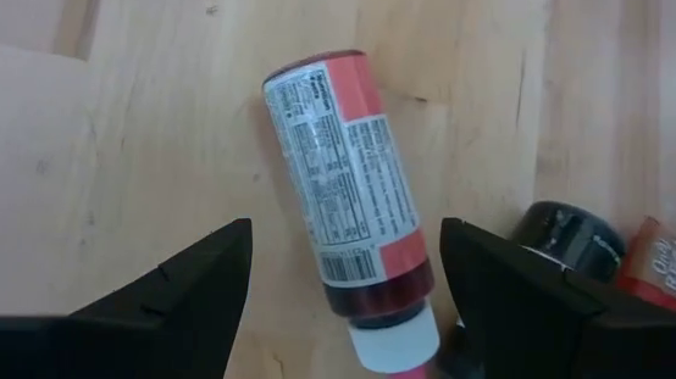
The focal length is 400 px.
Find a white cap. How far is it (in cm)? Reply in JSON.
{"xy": [394, 344], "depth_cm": 11.7}
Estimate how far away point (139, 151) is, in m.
0.127
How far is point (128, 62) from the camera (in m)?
0.128
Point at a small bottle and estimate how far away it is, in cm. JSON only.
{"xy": [345, 204], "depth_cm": 11.2}
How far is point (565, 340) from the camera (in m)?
0.062
